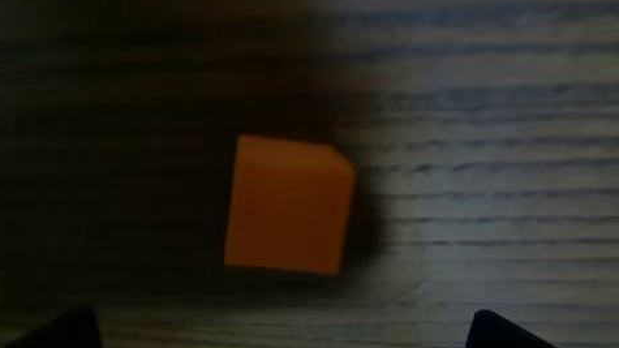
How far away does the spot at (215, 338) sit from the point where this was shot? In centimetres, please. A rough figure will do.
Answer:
12 cm
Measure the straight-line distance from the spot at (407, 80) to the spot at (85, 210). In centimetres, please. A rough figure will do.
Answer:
9 cm
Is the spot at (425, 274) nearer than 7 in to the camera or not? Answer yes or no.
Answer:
Yes
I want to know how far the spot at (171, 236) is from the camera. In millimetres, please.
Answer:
115 mm
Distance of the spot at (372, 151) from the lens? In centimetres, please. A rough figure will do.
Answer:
12 cm
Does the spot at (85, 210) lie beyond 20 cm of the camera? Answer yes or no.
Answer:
No
